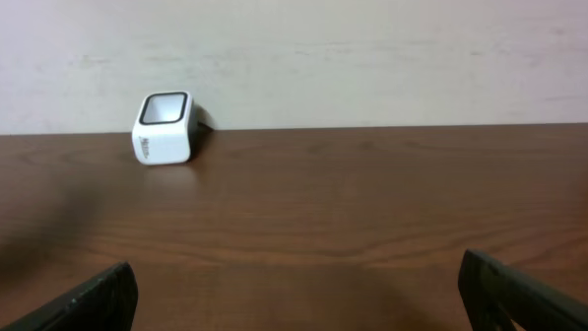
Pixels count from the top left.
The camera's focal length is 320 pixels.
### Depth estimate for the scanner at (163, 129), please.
0.479 metres

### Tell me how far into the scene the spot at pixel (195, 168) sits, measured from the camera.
0.489 metres

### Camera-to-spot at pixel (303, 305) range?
0.273 metres

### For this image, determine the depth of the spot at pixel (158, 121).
0.502 metres

